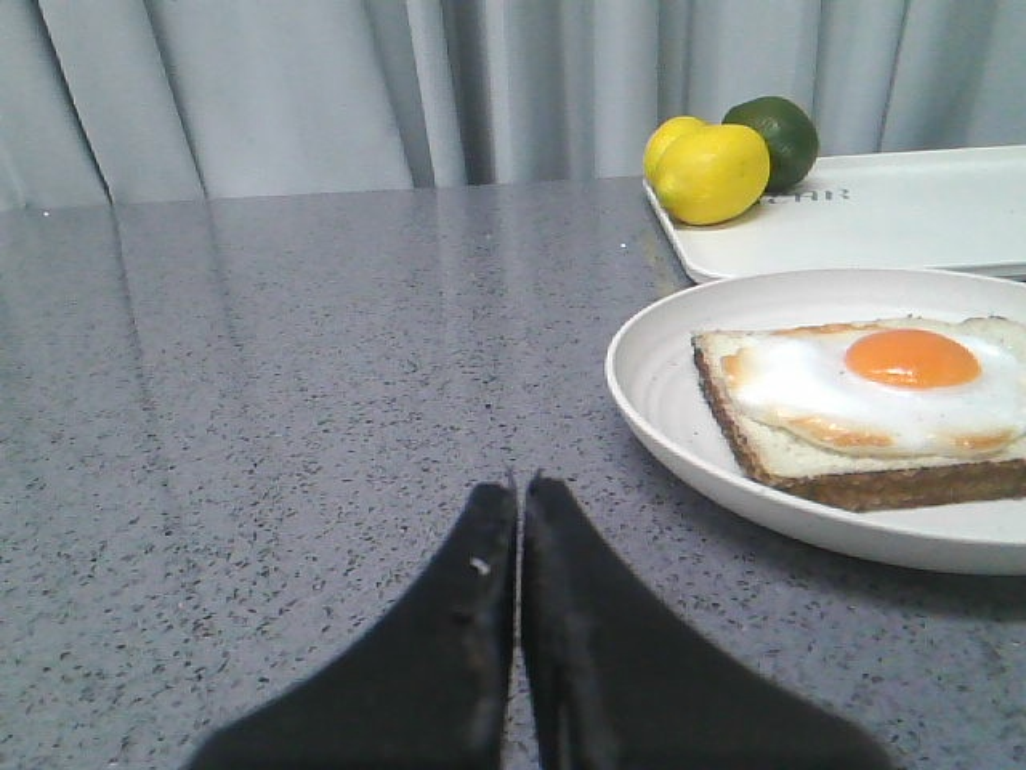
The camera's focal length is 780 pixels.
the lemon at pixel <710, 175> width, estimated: 0.07 metres.
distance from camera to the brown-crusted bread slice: 0.24 metres.
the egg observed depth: 0.26 metres.
